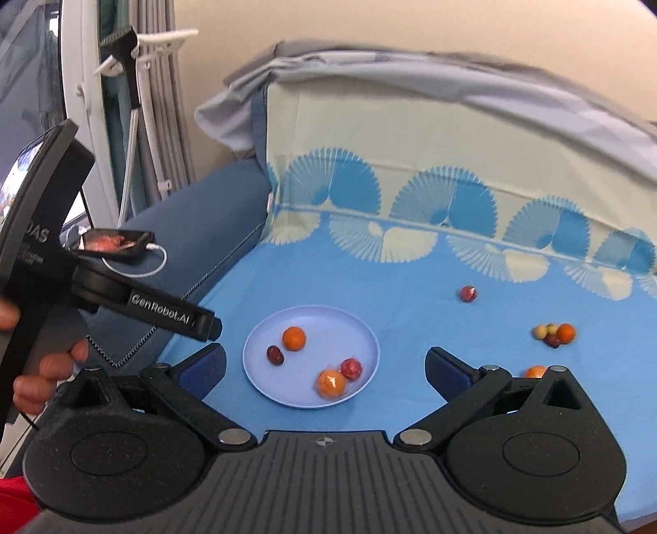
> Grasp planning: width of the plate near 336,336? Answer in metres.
approx. 0.199 metres
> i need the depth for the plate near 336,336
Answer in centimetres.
approx. 48.2 centimetres
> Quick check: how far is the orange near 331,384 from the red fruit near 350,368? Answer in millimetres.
approx. 39 millimetres
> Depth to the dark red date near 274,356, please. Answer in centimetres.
approx. 43.6 centimetres
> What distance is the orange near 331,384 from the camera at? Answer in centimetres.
approx. 38.2 centimetres
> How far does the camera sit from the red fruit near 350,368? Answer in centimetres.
approx. 40.8 centimetres
